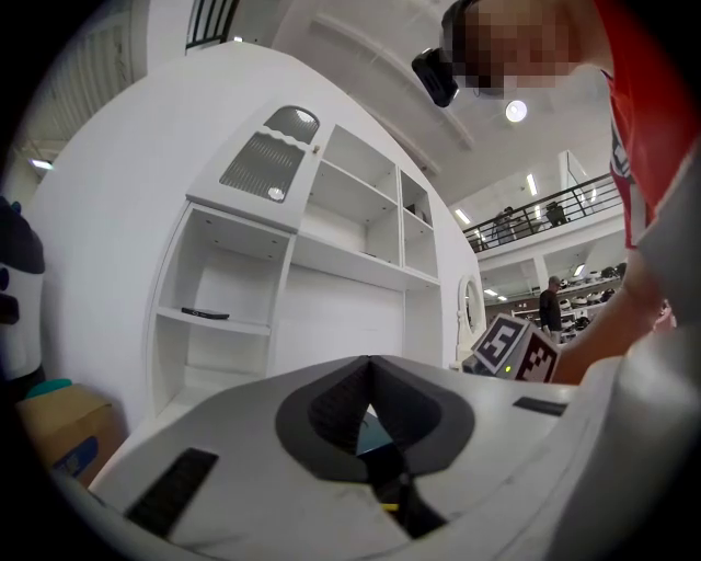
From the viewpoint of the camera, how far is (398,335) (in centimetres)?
83.6

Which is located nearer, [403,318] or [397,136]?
[403,318]

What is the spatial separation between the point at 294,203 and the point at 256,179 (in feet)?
0.394

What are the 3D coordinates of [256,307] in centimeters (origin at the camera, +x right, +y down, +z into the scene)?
(-33.5, 9.7, 50.7)

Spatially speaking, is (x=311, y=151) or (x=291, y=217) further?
(x=311, y=151)

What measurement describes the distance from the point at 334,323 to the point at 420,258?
56.6 cm

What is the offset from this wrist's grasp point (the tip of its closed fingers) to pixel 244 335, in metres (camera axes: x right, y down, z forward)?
(-0.372, 0.134, 0.356)

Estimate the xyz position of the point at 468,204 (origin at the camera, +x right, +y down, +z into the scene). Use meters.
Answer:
(3.471, -2.301, 4.277)

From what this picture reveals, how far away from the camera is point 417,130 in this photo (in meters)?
3.098

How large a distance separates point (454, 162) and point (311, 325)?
5.320 m

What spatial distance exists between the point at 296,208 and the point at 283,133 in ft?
1.023

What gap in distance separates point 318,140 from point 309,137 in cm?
3.3

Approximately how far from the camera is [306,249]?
48.1cm

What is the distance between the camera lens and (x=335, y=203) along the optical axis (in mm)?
697

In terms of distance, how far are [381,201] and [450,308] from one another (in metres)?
1.029

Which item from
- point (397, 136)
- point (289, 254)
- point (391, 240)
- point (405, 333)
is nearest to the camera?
point (289, 254)

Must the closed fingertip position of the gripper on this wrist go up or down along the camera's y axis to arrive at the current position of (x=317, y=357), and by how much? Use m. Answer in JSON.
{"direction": "down", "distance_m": 0.250}

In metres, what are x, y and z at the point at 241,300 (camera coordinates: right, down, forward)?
(-0.380, 0.074, 0.484)

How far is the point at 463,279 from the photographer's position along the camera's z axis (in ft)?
4.706

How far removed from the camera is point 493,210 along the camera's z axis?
156.62 inches

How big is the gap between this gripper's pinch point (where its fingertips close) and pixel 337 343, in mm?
584

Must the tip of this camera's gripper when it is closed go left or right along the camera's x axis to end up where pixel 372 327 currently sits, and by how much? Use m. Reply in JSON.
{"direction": "right", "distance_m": 0.073}

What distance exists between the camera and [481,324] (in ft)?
5.191

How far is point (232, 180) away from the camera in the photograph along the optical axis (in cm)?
31.5

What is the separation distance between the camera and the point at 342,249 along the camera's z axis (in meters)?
0.471

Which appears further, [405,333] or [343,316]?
[405,333]

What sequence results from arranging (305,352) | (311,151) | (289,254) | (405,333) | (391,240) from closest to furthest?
(289,254) → (311,151) → (305,352) → (391,240) → (405,333)
